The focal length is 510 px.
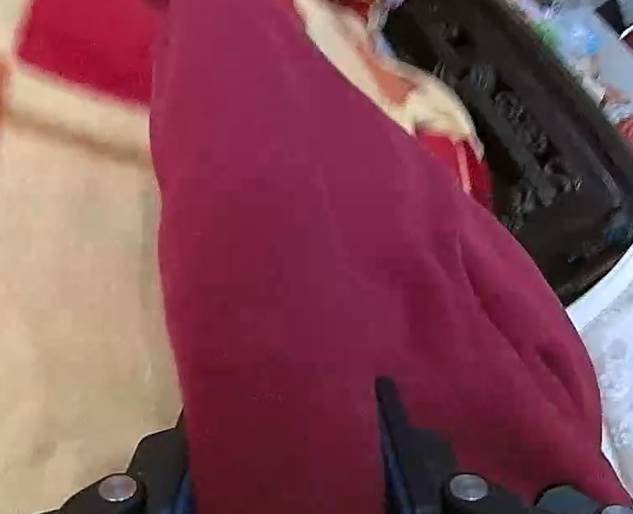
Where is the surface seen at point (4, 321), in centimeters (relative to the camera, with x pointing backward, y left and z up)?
(-12.3, 8.8, -1.8)

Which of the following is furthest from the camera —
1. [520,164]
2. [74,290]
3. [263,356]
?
[520,164]

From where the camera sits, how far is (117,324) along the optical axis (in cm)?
15.6

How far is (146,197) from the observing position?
18.8 centimetres

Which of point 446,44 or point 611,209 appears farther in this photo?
point 446,44

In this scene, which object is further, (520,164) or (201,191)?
(520,164)

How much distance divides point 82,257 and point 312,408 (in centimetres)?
10.2

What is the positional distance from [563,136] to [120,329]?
104.4 centimetres

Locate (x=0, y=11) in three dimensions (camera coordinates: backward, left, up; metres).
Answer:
(-0.153, 0.122, 0.097)

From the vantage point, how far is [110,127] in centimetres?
18.4

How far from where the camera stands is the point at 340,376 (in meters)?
0.101

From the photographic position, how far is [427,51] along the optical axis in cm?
120.4

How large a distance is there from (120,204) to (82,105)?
44 mm

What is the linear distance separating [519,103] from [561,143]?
0.138 metres

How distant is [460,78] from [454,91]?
36 mm

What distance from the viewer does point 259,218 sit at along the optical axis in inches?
4.58

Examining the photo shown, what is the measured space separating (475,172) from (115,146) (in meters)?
0.576

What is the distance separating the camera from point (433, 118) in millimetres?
653

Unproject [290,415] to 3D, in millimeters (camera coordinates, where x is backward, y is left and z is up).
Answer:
(-94, 5, -30)

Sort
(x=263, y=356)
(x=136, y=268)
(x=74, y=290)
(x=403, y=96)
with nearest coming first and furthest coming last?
(x=263, y=356)
(x=74, y=290)
(x=136, y=268)
(x=403, y=96)

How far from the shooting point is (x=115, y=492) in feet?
0.244

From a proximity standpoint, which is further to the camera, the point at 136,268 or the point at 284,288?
the point at 136,268

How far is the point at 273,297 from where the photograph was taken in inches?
4.21
